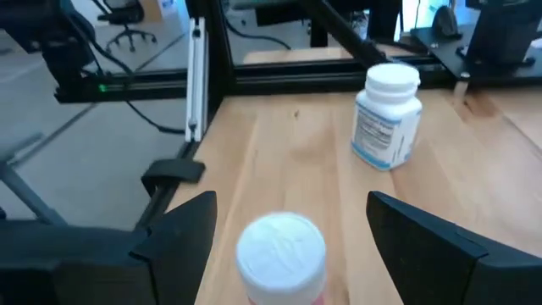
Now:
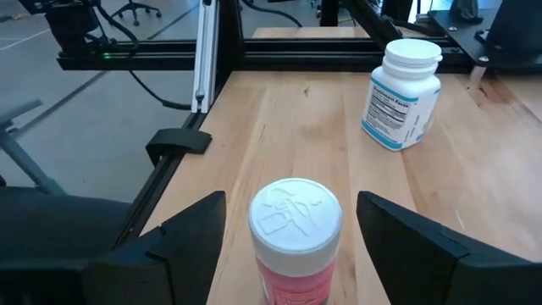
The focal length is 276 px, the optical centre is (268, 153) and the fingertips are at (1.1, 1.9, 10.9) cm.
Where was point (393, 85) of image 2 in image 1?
[376, 108]
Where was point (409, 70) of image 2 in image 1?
[390, 95]
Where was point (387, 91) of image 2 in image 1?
[371, 115]
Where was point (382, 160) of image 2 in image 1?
[372, 181]
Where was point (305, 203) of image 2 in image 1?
[290, 239]
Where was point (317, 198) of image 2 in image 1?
[301, 234]
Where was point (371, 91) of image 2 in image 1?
[357, 113]
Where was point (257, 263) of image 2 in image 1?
[247, 299]
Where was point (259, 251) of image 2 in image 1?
[247, 289]
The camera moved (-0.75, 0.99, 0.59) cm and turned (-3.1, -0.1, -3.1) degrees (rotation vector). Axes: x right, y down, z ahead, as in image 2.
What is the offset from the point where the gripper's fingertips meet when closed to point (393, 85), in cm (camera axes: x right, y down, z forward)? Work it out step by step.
Same point in image 1: (376, 108)
Lens distortion: small
Without the rotation = (376, 108) rotated by (3.1, 0.1, 3.1) degrees = (380, 99)
Disparity in y = 99 - 85 = 14 px
Pixels from centre = 99 - 153 = -54 px
Depth = (focal length * move down - pixels from centre * move ahead) / disparity = (276 * 0.99 - (-54) * 0.59) / 14 = (273.24 - (-31.86)) / 14 = 305.1 / 14 = 21.8 cm
Right of the camera = (x - centre x) * depth / focal length = (393 - 268) * 21.8 / 276 = 9.9 cm
Down from the camera = (y - centre y) * depth / focal length = (85 - 153) * 21.8 / 276 = -5.4 cm
From the fingertips = (right, down, depth) - fingertips = (9.9, -5.4, 21.8) - (1.1, 1.9, 10.9) = (8.8, -7.3, 10.9) cm
Between the fingers? no
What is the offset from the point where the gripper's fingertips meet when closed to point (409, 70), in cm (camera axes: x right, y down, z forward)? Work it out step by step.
Same point in image 1: (390, 95)
Lens distortion: small
Without the rotation = (390, 95) rotated by (3.1, 0.1, 3.1) degrees = (395, 86)
Disparity in y = 86 - 70 = 16 px
Pixels from centre = 86 - 153 = -67 px
Depth = (focal length * move down - pixels from centre * move ahead) / disparity = (276 * 0.99 - (-67) * 0.59) / 16 = (273.24 - (-39.53)) / 16 = 312.77 / 16 = 19.5 cm
Right of the camera = (x - centre x) * depth / focal length = (409 - 268) * 19.5 / 276 = 10.0 cm
Down from the camera = (y - centre y) * depth / focal length = (70 - 153) * 19.5 / 276 = -5.9 cm
From the fingertips = (right, down, depth) - fingertips = (10.0, -5.9, 19.5) - (1.1, 1.9, 10.9) = (8.9, -7.8, 8.6) cm
Between the fingers? no
